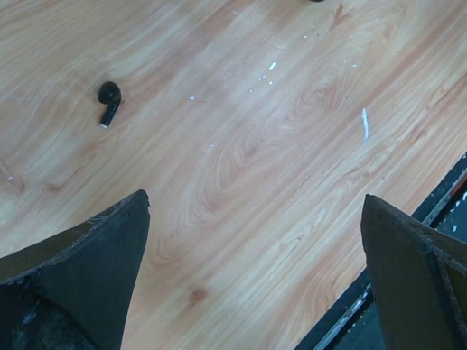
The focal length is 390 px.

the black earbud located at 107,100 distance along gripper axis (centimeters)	11.5
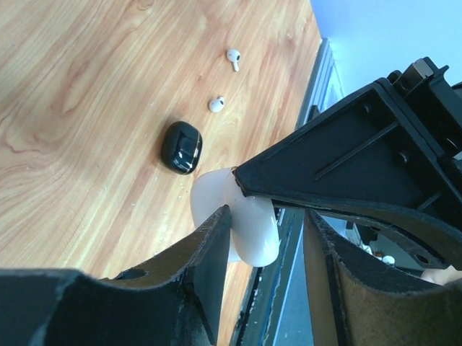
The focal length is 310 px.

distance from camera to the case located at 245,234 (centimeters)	15.1
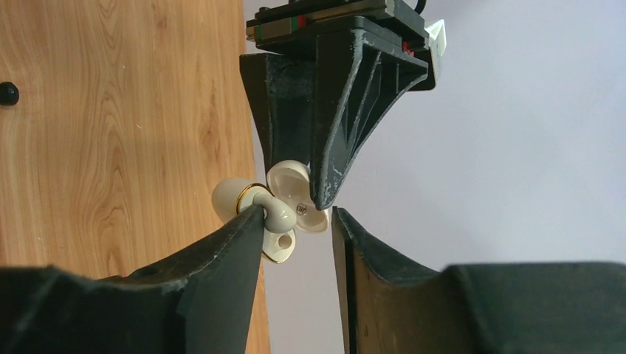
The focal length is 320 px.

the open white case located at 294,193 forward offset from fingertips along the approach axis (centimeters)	1.3
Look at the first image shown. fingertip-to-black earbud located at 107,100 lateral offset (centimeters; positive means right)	-10.1
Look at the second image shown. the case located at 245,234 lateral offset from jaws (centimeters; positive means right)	-1.0
